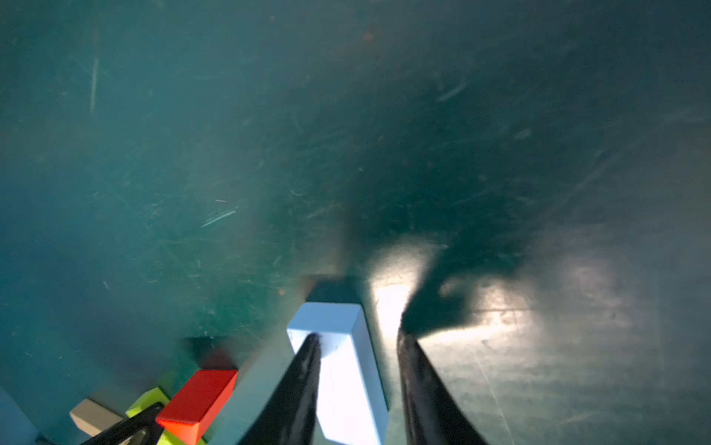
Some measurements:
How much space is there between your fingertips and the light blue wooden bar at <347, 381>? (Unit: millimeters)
~12 mm

